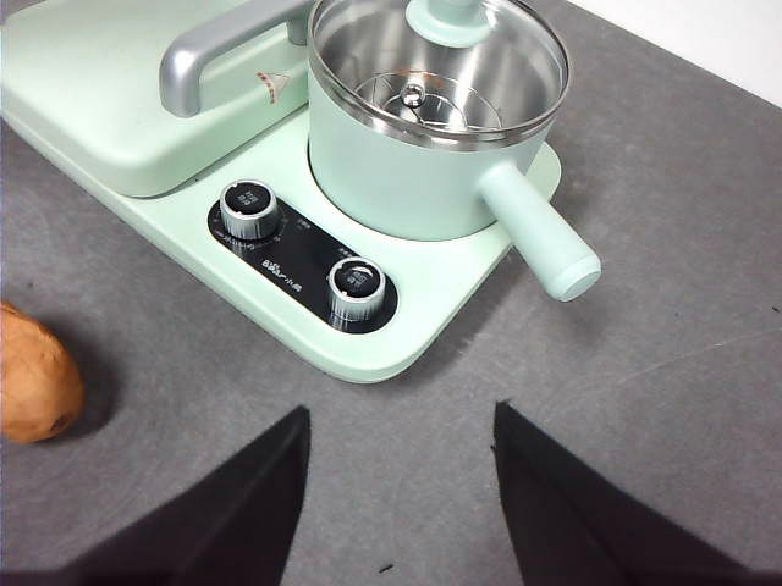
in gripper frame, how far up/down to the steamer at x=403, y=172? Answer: up: 22 millimeters
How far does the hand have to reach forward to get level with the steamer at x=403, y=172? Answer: 211 millimeters
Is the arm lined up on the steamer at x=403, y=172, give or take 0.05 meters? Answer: yep
